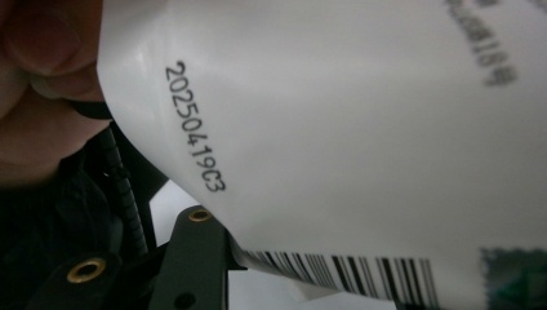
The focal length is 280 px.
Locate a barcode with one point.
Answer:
[348,271]

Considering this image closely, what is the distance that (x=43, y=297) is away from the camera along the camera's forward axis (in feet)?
0.200

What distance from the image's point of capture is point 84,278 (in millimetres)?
66

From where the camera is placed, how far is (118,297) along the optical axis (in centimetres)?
6.6

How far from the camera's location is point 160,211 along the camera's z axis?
14.79 inches

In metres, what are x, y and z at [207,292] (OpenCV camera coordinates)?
(-0.015, 0.031, 0.062)

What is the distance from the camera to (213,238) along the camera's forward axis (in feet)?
0.260

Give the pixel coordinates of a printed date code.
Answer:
(194, 125)

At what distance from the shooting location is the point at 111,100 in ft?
0.212

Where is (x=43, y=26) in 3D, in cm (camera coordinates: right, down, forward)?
(-6.1, -3.4, 7.3)

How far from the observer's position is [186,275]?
0.067m

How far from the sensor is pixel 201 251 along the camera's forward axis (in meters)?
0.074

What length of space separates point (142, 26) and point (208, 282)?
61 mm
